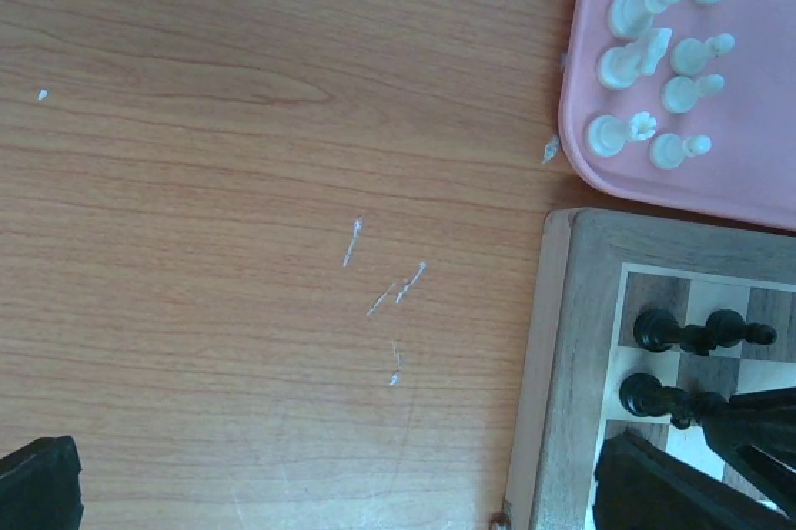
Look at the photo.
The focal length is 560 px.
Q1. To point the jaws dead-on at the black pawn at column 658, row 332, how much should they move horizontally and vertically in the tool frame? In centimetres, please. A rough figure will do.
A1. 13 cm right / 4 cm down

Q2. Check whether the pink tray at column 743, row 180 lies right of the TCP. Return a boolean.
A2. True

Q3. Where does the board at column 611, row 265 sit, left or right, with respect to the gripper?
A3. Right

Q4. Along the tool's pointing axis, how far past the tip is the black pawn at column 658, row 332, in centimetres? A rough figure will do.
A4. About 12 cm

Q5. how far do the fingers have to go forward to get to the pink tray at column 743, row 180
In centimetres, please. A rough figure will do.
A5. About 18 cm

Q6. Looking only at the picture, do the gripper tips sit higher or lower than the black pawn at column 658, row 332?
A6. Lower

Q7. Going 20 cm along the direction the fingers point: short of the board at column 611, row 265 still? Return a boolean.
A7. False

